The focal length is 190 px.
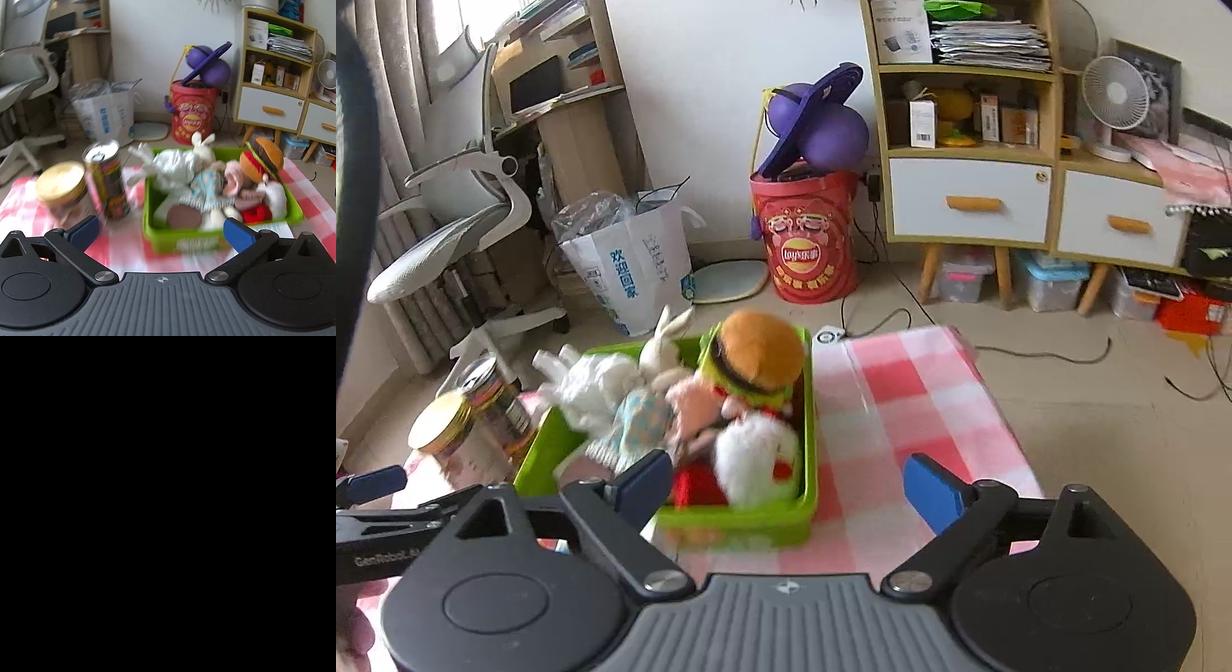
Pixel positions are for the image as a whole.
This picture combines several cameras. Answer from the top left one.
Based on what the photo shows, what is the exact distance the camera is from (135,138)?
116.6 centimetres

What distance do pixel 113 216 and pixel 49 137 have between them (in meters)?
1.017

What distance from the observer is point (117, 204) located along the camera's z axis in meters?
0.307

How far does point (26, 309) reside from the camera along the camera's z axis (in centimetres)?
3.3

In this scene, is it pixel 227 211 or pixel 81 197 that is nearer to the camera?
pixel 81 197

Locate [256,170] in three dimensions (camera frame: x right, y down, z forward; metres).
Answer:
(0.146, 0.004, 0.299)

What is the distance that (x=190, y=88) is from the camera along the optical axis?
93.7cm

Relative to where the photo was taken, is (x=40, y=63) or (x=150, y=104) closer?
(x=40, y=63)

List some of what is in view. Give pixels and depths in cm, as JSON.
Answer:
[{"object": "tall printed drink can", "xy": [106, 181], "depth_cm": 27.2}, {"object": "white cloth toy", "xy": [176, 165], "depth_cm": 30.7}, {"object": "cream plush rabbit", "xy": [202, 147], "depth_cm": 35.9}, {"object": "bright green plastic bin", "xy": [215, 243], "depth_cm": 25.7}, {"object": "gold-lidded round tin", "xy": [60, 183], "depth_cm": 24.1}]

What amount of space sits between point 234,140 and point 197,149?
34.37 inches

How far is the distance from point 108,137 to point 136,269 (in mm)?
897

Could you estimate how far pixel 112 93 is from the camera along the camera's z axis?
3.213ft

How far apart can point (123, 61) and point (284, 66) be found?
101.2 cm

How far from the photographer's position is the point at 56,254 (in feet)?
0.239

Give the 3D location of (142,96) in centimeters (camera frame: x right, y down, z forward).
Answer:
(-16.9, -48.5, 125.3)

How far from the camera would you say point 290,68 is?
0.861 metres

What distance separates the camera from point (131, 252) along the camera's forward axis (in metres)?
0.274

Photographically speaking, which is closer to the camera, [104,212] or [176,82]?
[104,212]
